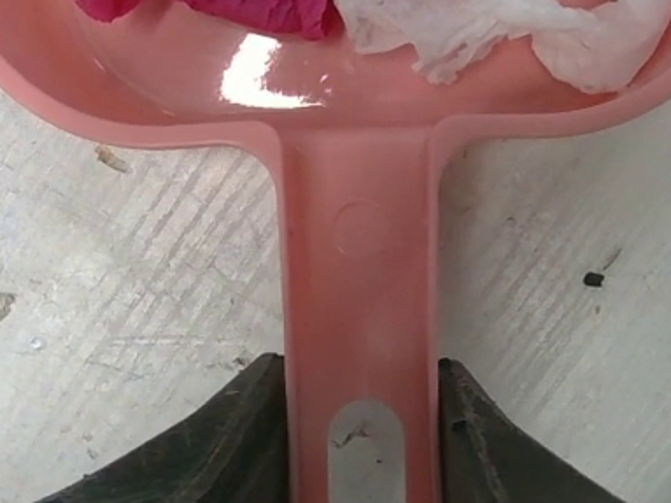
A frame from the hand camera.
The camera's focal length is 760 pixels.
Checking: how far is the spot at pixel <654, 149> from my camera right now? 6.0 in.
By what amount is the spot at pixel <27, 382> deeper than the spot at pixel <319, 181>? 1.8 in.
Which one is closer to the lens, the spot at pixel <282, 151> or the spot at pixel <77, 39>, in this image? The spot at pixel <282, 151>.
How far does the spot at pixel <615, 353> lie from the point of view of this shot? 6.2 in.
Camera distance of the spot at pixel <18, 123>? 6.4 in.
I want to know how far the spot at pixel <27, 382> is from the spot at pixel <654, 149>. 5.6 in.
